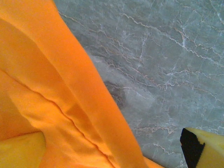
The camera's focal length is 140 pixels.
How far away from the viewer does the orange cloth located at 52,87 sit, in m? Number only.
0.091

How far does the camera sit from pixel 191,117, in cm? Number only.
15.8

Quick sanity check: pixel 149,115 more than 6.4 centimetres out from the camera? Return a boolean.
True

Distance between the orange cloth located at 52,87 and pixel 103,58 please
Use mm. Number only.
45

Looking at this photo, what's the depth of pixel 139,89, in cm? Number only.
12.7

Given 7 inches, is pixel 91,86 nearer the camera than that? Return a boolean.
True

